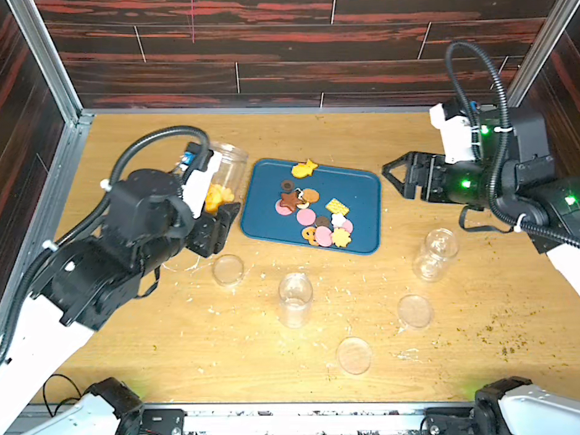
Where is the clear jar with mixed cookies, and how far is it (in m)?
(296, 297), 0.905 m
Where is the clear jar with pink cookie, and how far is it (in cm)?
(440, 242), 86.0 cm
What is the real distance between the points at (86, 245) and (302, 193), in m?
0.61
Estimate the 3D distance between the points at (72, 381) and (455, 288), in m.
0.73
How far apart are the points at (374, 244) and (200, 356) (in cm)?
41.5
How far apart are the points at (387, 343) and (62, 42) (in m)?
0.98
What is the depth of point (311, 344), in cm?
84.8
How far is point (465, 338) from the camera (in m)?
0.85
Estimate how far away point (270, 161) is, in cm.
111.6
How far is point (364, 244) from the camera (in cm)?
96.2
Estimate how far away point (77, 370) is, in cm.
82.5
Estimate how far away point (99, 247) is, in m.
0.51
